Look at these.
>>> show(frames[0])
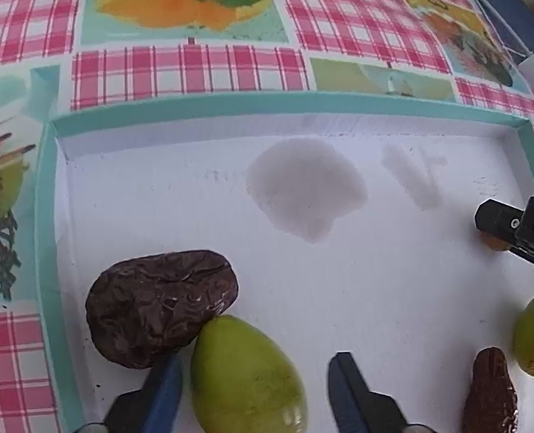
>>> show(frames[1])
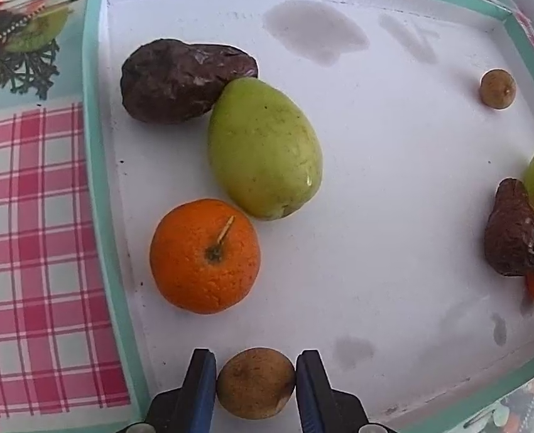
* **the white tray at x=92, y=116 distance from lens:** 117 mm
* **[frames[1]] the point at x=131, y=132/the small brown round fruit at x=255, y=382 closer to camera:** The small brown round fruit at x=255, y=382
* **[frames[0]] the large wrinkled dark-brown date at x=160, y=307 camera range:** 111 mm
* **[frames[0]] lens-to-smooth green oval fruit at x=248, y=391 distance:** 103 mm
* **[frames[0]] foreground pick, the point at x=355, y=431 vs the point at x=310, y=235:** The point at x=355, y=431
